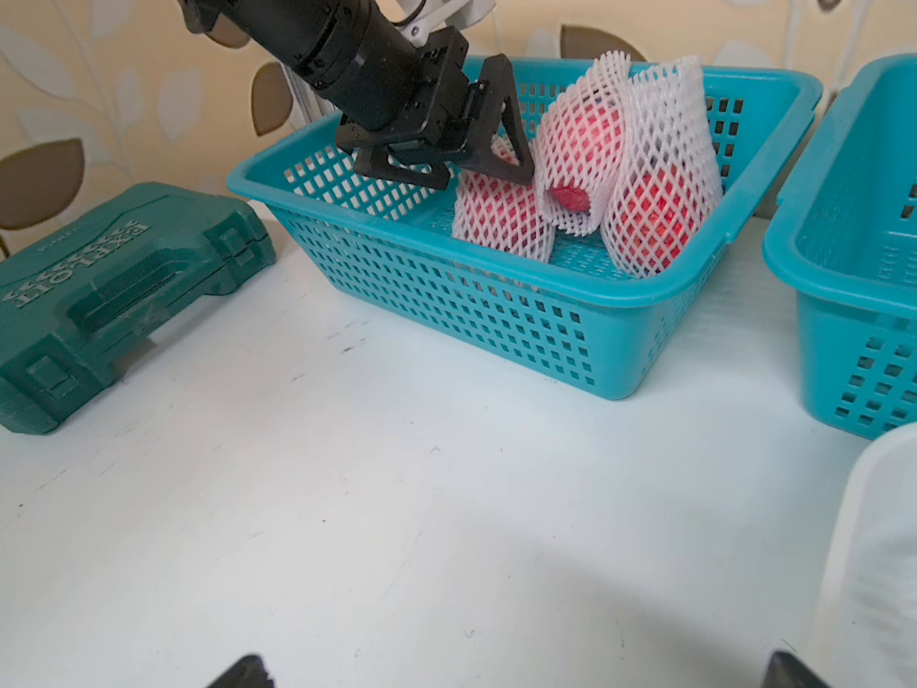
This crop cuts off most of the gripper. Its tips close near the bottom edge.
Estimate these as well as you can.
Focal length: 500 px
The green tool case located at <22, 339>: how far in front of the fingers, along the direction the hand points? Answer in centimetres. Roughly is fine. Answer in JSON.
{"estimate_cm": 28}
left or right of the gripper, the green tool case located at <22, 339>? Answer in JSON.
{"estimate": "left"}
